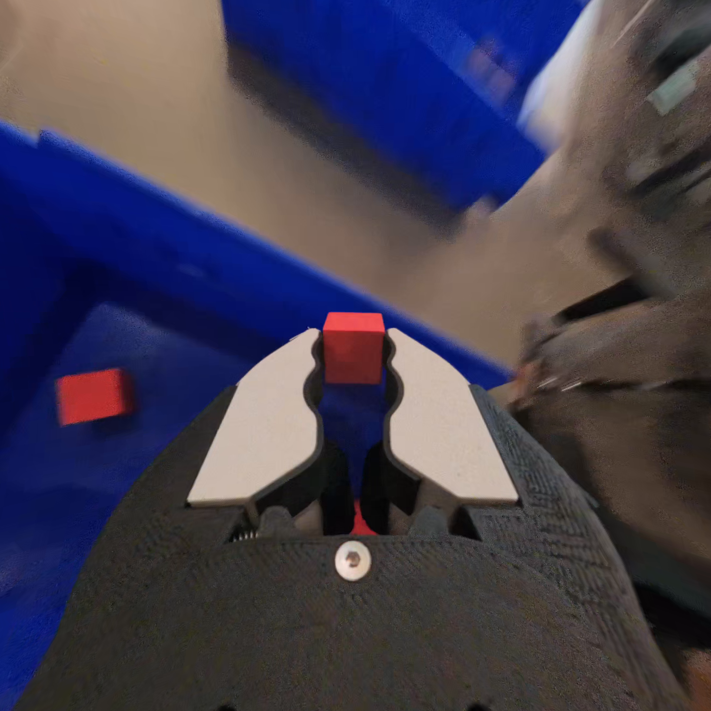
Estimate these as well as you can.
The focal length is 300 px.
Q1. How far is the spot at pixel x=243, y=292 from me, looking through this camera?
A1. The camera is 0.176 m from the spot at pixel x=243, y=292.

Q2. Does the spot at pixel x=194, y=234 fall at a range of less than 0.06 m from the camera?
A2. No.

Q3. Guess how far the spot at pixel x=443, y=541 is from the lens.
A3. About 0.052 m.

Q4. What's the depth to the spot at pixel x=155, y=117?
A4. Close to 0.221 m.

